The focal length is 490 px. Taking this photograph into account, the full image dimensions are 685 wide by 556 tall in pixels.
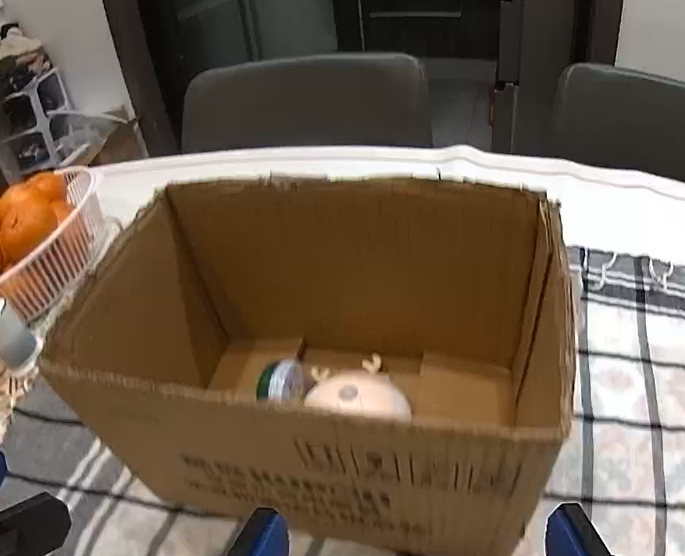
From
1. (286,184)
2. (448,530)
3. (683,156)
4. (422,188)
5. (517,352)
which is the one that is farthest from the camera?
(683,156)

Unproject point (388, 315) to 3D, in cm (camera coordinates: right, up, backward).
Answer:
(3.0, -2.5, -32.5)

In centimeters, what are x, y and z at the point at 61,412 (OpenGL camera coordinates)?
(-25.1, -10.2, -37.3)

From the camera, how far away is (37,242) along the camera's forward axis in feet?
1.475

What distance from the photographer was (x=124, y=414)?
199mm

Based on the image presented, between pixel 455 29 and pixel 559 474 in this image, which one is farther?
pixel 455 29

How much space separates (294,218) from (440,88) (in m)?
2.811

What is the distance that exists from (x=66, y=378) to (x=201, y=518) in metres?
0.148

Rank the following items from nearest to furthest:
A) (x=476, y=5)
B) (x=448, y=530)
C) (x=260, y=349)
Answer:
(x=448, y=530)
(x=260, y=349)
(x=476, y=5)

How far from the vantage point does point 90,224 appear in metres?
0.533

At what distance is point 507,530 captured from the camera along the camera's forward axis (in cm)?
18.9

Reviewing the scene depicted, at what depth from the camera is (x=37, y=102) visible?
149.3 cm

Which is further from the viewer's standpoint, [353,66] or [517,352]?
[353,66]

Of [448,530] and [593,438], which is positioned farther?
[593,438]

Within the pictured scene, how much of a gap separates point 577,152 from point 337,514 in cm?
55.8

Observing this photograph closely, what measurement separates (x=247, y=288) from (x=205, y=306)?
0.038 metres

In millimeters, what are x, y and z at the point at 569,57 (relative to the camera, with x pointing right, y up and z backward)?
(673, 745, -1347)

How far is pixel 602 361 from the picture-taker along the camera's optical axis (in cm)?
32.9

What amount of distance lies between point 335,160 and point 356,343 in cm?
33.3

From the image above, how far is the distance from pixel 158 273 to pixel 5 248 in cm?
28.6

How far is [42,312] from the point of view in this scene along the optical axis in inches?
19.19

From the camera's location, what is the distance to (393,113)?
0.618m

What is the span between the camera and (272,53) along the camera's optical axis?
1538 millimetres
